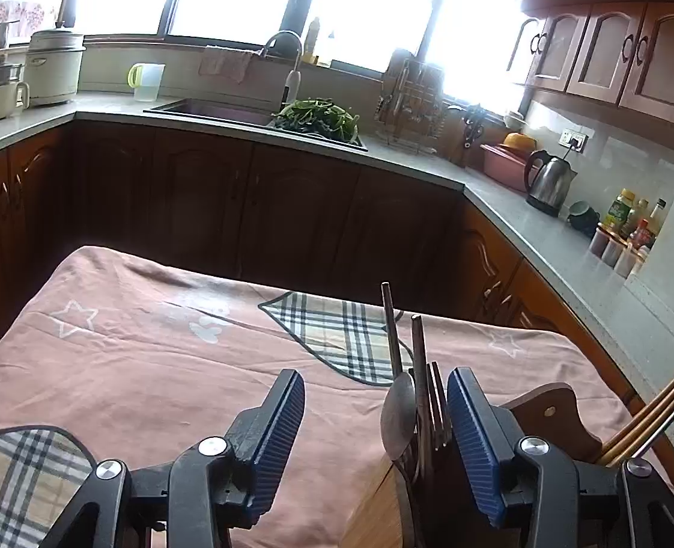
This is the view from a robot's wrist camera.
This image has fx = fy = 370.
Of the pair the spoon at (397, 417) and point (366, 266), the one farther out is point (366, 266).
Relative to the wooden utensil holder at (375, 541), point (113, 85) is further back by 4.2 ft.
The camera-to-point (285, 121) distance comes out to 4.3 ft.
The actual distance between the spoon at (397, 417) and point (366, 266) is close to 4.0 ft.
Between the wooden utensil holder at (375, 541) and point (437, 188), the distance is 3.9 ft.
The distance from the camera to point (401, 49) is 4.5 ft.
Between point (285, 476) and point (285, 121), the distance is 4.2 ft.
